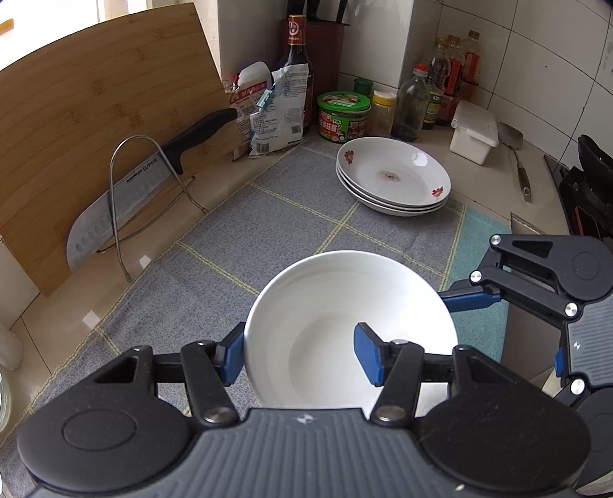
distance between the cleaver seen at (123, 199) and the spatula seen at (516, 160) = 82 cm.
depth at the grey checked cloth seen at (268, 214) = 40 cm.
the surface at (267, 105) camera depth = 44 cm.
